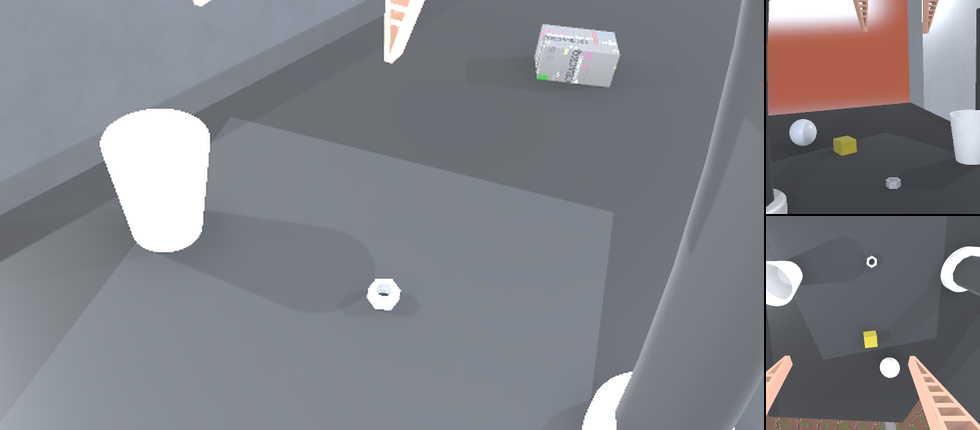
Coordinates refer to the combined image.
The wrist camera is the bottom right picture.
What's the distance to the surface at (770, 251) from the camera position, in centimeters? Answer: It's 26.0 cm away.
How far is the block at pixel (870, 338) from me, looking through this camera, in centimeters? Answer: Roughly 36.3 cm.
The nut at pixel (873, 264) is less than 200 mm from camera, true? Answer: no
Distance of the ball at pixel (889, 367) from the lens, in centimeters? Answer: The depth is 39.5 cm.
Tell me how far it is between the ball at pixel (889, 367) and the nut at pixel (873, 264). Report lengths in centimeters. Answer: approx 26.5 cm
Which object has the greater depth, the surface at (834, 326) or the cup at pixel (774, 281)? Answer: The surface at (834, 326), by depth.
